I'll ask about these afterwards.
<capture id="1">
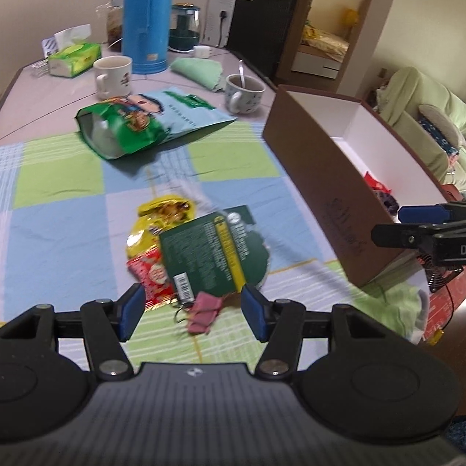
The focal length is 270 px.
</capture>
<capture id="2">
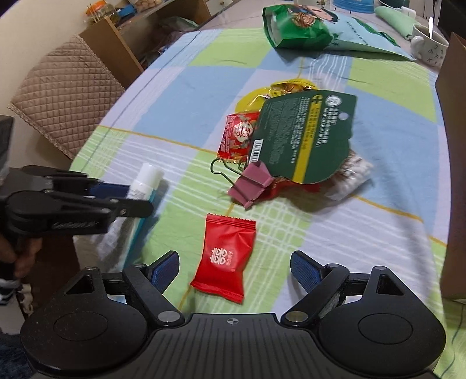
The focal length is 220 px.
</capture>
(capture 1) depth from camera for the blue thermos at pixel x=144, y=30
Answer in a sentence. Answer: The distance from the camera to the blue thermos at pixel x=144, y=30 is 0.534 m.
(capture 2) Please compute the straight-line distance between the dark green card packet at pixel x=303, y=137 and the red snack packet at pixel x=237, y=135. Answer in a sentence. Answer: From the dark green card packet at pixel x=303, y=137 to the red snack packet at pixel x=237, y=135 it is 0.079 m.
